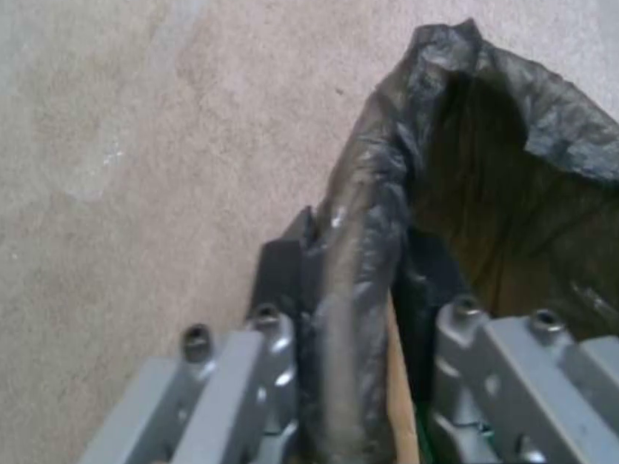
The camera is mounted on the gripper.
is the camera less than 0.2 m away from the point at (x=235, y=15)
no
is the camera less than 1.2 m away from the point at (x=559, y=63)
yes
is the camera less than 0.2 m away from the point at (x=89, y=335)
no
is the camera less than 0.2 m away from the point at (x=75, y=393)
no
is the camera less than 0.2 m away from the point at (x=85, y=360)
no
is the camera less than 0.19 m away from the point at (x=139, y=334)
no
